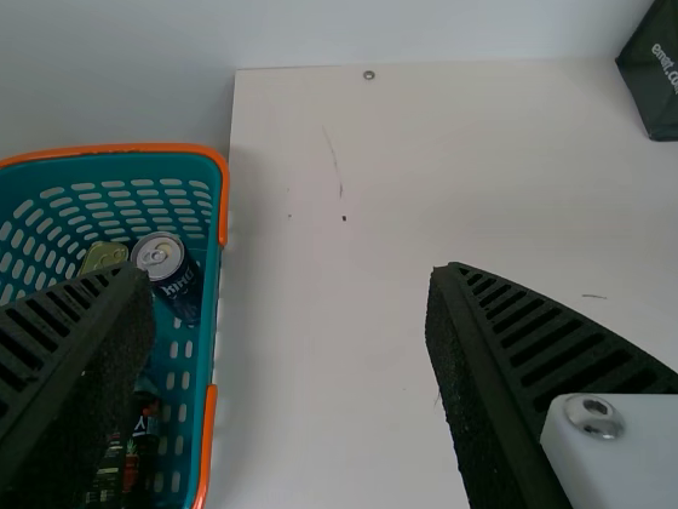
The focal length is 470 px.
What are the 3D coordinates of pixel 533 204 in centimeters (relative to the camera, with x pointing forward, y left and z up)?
(50.8, -20.7, 5.4)

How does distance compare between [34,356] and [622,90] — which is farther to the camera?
[622,90]

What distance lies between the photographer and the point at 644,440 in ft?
0.211

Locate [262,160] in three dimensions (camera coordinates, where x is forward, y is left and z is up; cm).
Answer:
(52.9, 8.7, 10.7)

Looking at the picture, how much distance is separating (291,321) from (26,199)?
1.070 ft

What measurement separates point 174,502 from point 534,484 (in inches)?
21.34

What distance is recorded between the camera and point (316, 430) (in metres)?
0.415

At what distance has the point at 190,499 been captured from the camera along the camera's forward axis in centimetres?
32.7

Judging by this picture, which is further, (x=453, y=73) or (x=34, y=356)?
(x=453, y=73)

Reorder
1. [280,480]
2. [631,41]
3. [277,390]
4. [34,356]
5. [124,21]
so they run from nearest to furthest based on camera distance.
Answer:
[34,356]
[280,480]
[277,390]
[124,21]
[631,41]

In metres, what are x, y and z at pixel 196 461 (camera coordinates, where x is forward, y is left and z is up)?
(0.341, 0.102, -0.148)

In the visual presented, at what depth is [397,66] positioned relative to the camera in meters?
0.588

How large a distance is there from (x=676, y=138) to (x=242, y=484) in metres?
0.582

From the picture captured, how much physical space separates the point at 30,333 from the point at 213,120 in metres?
0.621

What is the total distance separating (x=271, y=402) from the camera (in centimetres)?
42.4

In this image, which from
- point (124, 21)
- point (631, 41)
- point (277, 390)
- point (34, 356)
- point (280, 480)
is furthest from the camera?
point (631, 41)

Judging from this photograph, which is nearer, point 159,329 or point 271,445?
point 271,445

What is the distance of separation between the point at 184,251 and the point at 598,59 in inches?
21.86

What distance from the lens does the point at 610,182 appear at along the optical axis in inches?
20.45

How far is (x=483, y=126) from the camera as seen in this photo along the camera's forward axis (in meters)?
0.549

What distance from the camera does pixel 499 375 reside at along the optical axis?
0.085 m

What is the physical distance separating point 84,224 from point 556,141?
57.2 centimetres

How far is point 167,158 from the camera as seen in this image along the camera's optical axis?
48.9 centimetres
